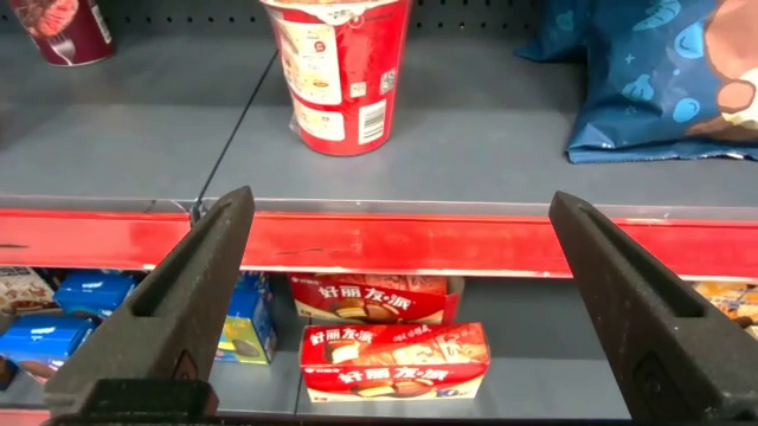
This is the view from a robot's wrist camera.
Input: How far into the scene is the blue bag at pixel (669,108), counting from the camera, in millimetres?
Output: Looks like 243 millimetres.
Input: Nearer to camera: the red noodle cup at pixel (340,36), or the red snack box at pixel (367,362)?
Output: The red noodle cup.
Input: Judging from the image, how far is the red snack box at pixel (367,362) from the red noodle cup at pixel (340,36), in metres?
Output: Somewhere around 0.369 metres.
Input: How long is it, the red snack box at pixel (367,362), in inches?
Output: Roughly 9.0 inches.
